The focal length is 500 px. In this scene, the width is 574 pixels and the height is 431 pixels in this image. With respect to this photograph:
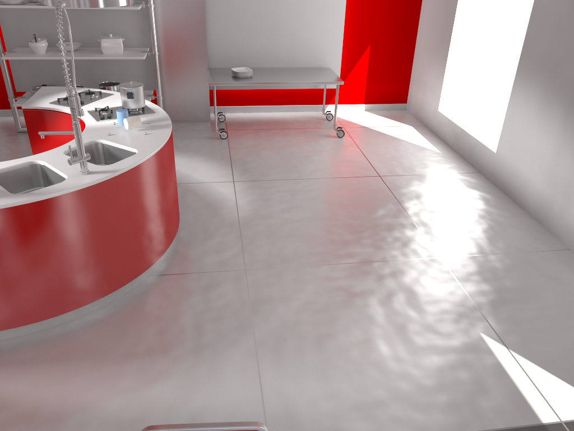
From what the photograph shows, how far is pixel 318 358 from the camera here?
287 centimetres

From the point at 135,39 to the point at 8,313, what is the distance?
407 cm

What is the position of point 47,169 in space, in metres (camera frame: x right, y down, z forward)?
(-1.45, -0.28, 3.02)

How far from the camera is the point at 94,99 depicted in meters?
4.18

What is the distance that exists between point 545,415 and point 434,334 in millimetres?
720

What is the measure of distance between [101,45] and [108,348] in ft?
12.5

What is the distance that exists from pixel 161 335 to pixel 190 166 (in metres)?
2.53

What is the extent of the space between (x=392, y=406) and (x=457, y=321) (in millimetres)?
867

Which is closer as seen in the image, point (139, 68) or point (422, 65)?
point (139, 68)

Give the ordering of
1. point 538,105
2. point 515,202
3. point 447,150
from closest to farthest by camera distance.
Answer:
point 538,105, point 515,202, point 447,150

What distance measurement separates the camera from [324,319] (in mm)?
3169

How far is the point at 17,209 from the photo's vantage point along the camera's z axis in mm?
2591

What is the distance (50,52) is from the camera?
5533mm

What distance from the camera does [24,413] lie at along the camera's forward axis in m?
2.49

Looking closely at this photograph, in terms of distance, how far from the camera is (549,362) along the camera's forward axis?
2903mm

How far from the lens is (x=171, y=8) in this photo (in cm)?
574

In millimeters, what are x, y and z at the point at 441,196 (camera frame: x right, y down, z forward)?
(1480, -185, 4764)

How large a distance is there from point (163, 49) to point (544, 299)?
4846mm

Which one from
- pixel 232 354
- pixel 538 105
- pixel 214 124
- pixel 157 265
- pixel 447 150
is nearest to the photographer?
pixel 232 354

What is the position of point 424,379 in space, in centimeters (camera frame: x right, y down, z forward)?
(76, 91, 276)

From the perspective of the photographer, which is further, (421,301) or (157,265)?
(157,265)

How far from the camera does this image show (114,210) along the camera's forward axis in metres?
3.00
